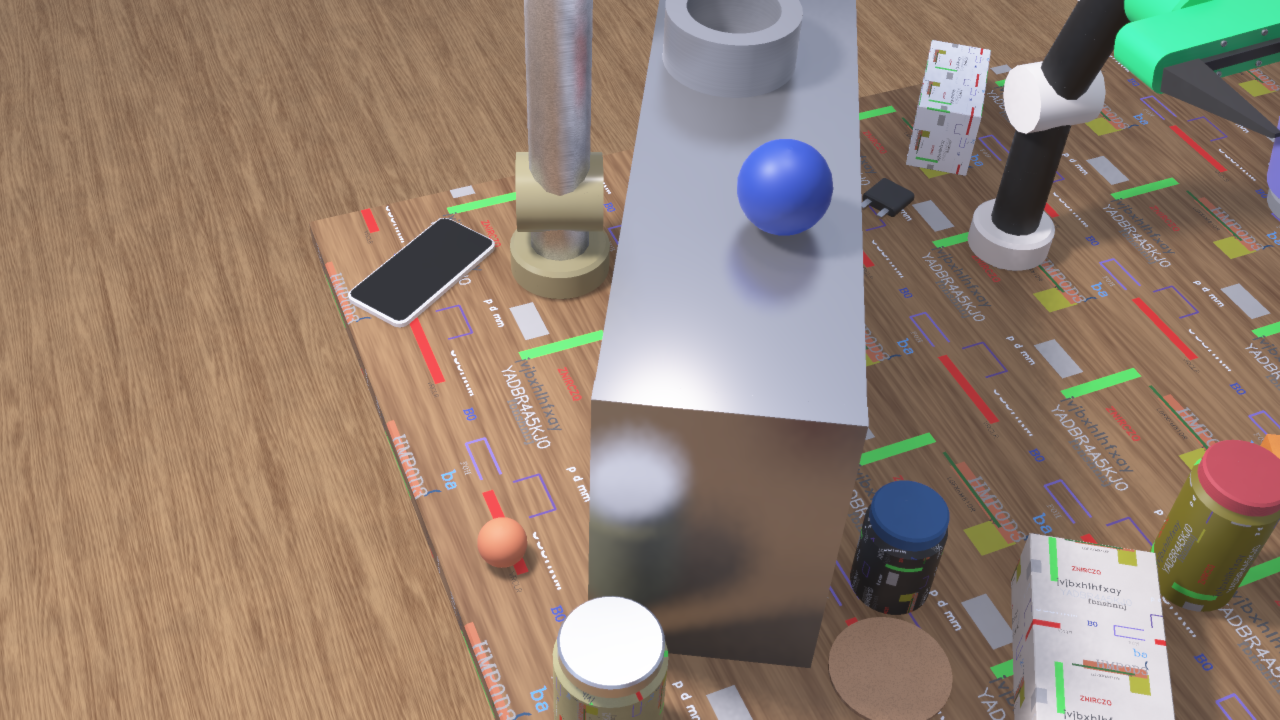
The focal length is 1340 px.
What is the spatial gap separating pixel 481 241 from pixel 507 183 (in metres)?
0.106

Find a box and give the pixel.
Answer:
(949, 108)

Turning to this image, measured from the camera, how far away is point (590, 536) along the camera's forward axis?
93.2 cm

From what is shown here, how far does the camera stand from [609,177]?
143.4cm

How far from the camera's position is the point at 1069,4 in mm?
3269

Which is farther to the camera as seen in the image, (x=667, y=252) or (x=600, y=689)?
(x=667, y=252)

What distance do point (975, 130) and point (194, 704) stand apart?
4.251 feet

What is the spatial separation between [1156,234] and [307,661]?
1.274 metres

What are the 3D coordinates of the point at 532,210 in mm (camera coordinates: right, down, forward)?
(-99, -137, 1230)

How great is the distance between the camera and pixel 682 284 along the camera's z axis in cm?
90.8

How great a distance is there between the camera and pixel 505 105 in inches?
113.78

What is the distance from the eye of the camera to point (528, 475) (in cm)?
114.5

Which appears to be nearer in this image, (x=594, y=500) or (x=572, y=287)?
(x=594, y=500)

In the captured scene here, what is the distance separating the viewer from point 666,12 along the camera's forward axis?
1061 millimetres

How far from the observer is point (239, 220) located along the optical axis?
2593mm

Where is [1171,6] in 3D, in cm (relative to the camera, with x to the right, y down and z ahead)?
(41.2, -27.4, 104.1)

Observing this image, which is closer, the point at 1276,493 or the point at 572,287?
the point at 1276,493

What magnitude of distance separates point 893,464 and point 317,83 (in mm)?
2099
